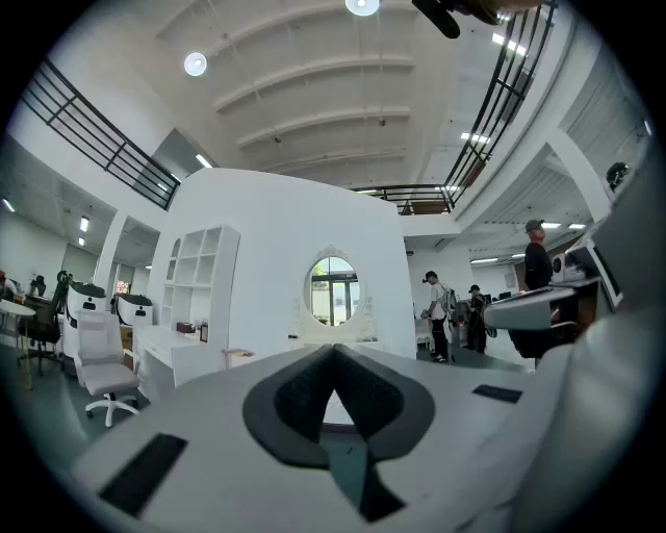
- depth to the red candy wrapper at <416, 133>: Can't see any red candy wrapper.
- dressing table (x, y): <331, 331>
